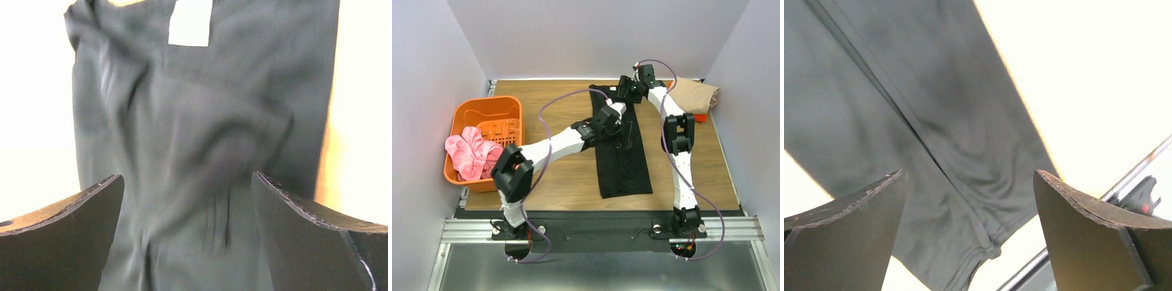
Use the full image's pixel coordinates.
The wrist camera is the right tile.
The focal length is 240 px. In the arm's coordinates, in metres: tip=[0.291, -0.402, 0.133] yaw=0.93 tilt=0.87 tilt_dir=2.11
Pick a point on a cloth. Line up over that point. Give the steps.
Cloth: pixel (935, 121)
Spot straight below the gripper: (929, 153)
Gap right in the image ≈ 0.006 m
Gap up in the image ≈ 0.034 m
Image right, in the arm's axes = (cos(yaw), sin(yaw)) = (cos(0.93), sin(0.93)) = (0.598, 0.802)
Image up, in the arm's axes = (-sin(yaw), cos(yaw)) = (-0.802, 0.598)
Move = gap right × image right + gap up × image up = 0.006 × (0.598, 0.802) + 0.034 × (-0.802, 0.598) = (-0.024, 0.025) m
Target = tip + move = (0.291, -0.402) + (-0.024, 0.025) = (0.267, -0.377) m
Length of the move = √((-0.024)² + 0.025²) = 0.035 m
Lined up before moving (within 0.02 m)? 0.035 ≥ 0.02, so no
